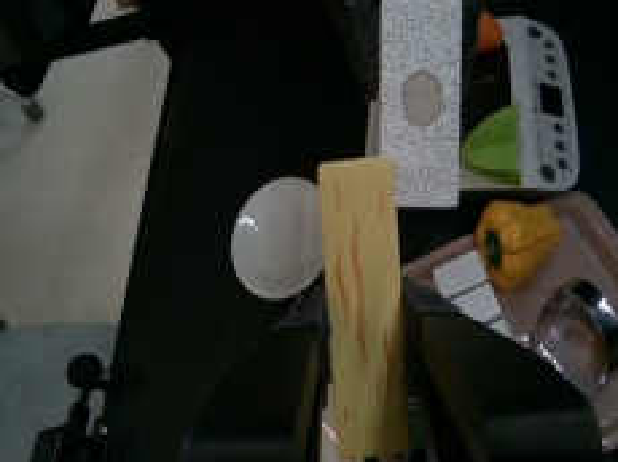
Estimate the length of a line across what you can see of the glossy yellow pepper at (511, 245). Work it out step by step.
True size ≈ 5.7 cm
Endpoints: (476, 245), (554, 245)
Apparent size = 554 − 476 = 78 px
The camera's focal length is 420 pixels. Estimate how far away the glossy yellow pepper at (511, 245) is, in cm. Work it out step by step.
Distance from the camera = focal length × true size ÷ apparent size = 420 × 5.7 ÷ 78 = 30.7 cm
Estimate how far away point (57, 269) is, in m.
1.17
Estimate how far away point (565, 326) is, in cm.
30.1
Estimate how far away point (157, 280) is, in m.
0.40
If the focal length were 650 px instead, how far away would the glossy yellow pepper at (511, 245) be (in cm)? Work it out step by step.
Distance from the camera = focal length × true size ÷ apparent size = 650 × 5.7 ÷ 78 = 47.5 cm
